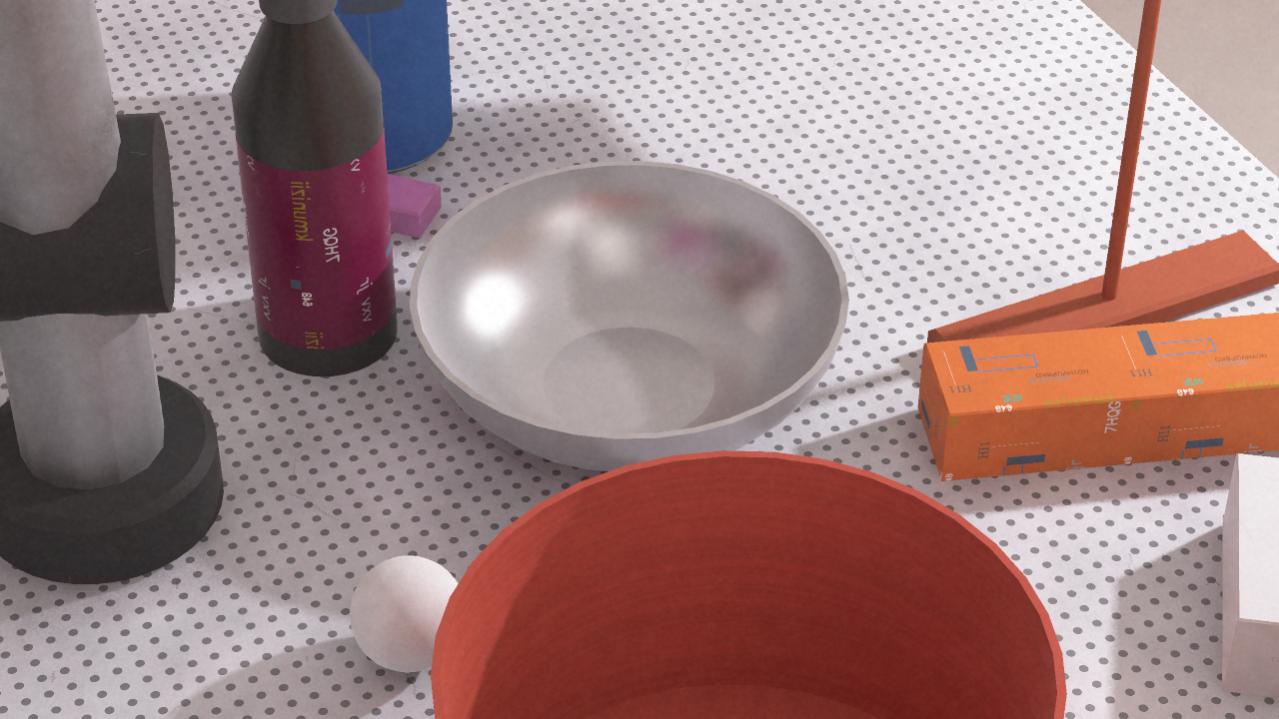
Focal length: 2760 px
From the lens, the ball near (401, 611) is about 996 millimetres away.
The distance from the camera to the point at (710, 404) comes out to 1132 millimetres.
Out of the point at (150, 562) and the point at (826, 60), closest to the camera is the point at (150, 562).
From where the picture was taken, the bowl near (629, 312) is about 1176 millimetres away.
